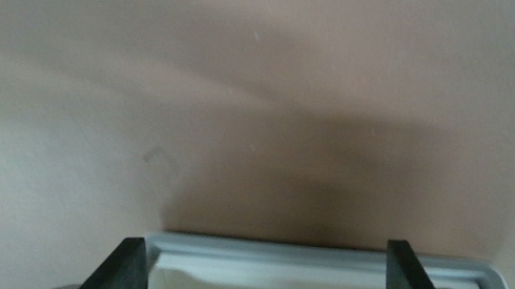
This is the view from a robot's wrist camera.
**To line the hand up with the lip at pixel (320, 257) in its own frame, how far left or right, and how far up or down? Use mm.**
32 right; 68 down

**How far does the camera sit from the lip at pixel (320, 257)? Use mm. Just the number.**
318

